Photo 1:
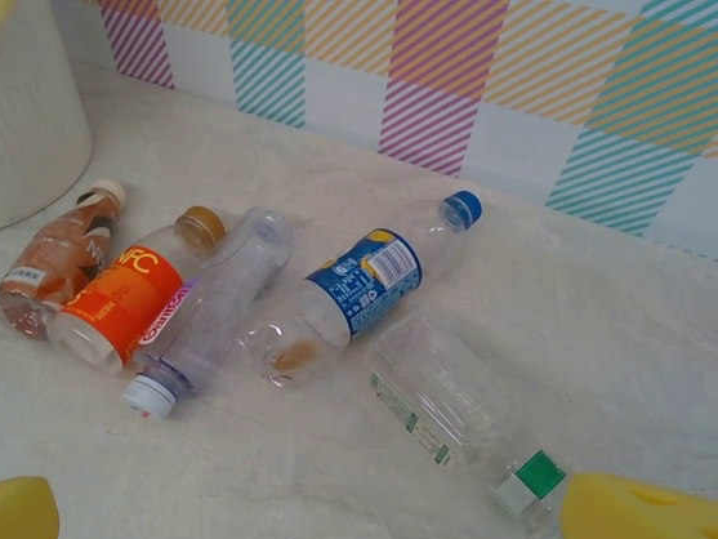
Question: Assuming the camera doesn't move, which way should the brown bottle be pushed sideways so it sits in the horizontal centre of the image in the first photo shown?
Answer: right

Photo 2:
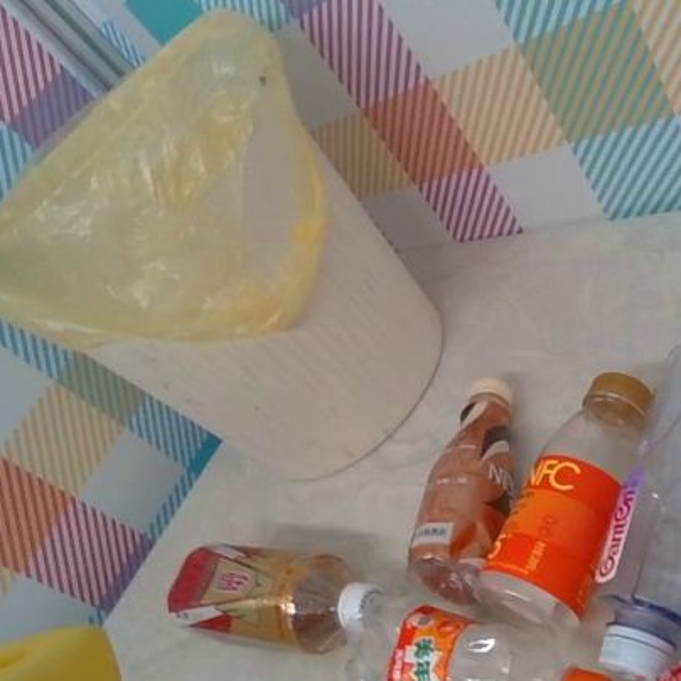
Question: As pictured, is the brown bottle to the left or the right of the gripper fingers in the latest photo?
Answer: right

